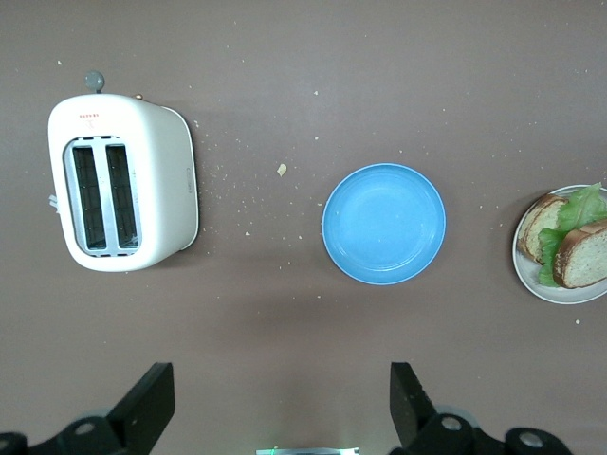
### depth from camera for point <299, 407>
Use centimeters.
67.9

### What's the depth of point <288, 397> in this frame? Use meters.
0.676

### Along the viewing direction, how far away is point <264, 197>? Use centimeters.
60.9

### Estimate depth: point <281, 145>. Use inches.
23.3

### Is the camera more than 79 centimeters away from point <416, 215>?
no

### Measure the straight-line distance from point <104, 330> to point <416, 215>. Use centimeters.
58.6

